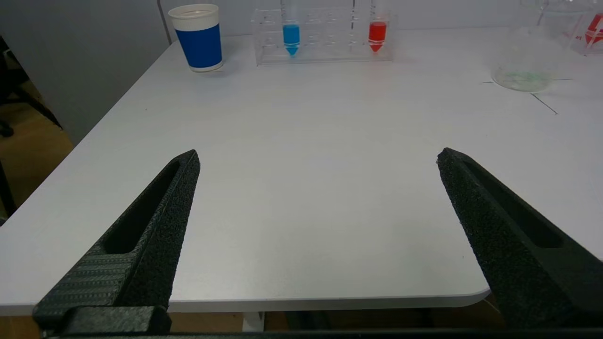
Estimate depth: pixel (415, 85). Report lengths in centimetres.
46.2 centimetres
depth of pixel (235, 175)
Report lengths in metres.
0.326 metres
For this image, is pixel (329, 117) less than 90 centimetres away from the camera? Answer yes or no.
Yes
